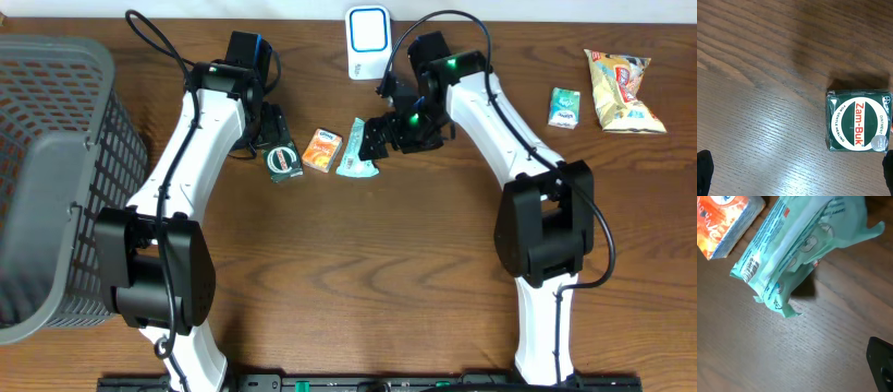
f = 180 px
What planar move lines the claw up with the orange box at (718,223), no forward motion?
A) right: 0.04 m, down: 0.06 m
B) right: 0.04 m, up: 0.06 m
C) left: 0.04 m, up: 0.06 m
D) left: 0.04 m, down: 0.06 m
C
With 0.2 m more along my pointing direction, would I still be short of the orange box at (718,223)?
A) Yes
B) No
B
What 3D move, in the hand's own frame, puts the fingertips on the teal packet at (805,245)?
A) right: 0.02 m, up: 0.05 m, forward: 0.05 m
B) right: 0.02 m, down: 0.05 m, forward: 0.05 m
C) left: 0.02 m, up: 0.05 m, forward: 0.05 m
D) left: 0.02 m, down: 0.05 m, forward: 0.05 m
A
